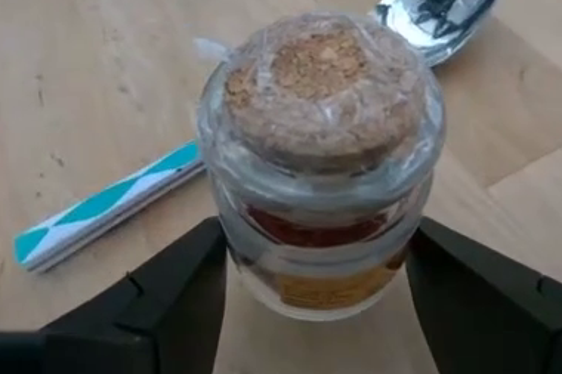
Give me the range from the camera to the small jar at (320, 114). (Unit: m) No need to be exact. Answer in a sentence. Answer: Along the camera's viewing axis, the small jar at (320, 114) is 0.07 m out.
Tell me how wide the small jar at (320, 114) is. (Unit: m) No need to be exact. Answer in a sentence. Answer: Side to side, the width of the small jar at (320, 114) is about 0.04 m.
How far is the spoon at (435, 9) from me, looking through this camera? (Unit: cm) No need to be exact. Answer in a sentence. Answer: The distance from the camera to the spoon at (435, 9) is 16 cm.
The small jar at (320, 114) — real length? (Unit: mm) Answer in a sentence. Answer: Measured along its longest side, the small jar at (320, 114) is about 59 mm.
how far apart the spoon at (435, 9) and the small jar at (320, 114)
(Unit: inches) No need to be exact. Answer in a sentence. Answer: The 3D distance between the spoon at (435, 9) and the small jar at (320, 114) comes to 4 in.
